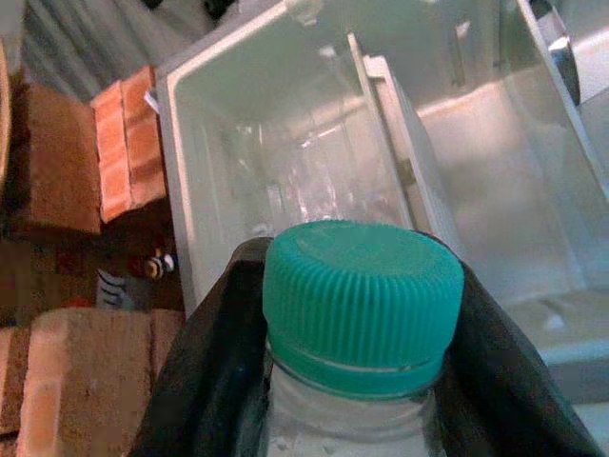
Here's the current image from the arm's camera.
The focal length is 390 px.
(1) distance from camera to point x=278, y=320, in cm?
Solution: ~6.1 cm
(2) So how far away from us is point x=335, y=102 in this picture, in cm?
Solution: ~49.1 cm
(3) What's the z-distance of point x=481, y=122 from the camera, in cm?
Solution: ~54.6 cm
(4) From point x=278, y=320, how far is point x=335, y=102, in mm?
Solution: ~465 mm
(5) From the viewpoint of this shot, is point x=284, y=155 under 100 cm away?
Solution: yep
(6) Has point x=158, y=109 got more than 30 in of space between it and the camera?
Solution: nope
